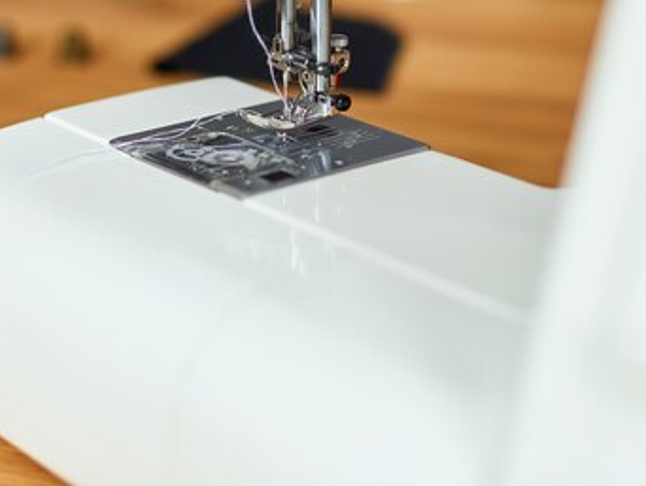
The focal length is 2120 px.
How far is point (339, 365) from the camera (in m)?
0.655
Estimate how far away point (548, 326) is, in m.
0.605
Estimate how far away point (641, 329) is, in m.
0.594
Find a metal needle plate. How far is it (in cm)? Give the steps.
Position in the image: (261, 148)
Opposite edges: (110, 144), (424, 148)
Span in the image = sqrt((424 - 110)^2 + (148 - 144)^2) = 314 px
Real span ≈ 11.7 cm
Distance from the camera = focal length * real span / span in the image = 2120 * 11.7 / 314 = 79.0 cm
